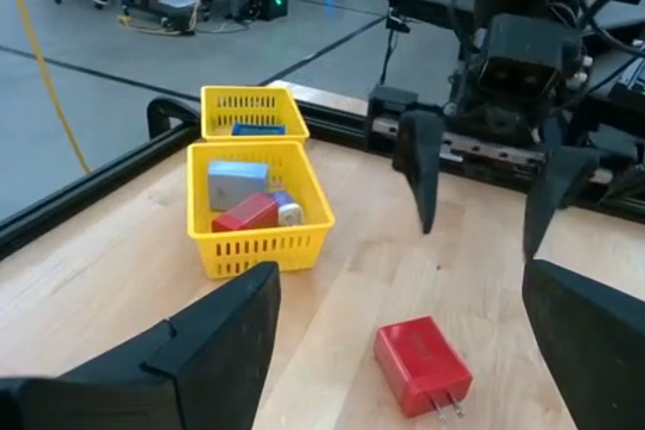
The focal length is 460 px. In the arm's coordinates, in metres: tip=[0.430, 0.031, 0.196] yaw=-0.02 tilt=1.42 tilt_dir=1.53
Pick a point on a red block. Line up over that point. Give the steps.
Red block: at (245, 212)
Where the gripper would land: below the picture
Error right in the picture ~ -0.087 m
Error up in the picture ~ 0.245 m
Picture right, in the arm's axes = (cos(yaw), sin(yaw)) = (cos(-0.02), sin(-0.02)) = (1.000, -0.020)
Picture up, in the arm's axes = (-sin(yaw), cos(yaw)) = (0.020, 1.000)
Move = error right * picture right + error up * picture up = -0.087 * (1.000, -0.020) + 0.245 * (0.020, 1.000) = (-0.082, 0.247) m
Goal = tip + move = (0.430, 0.031) + (-0.082, 0.247) = (0.348, 0.278) m
Distance to move = sqrt((-0.082)**2 + 0.247**2) = 0.260 m
Lined up already (within 0.02 m)? 0.260 >= 0.02, so no
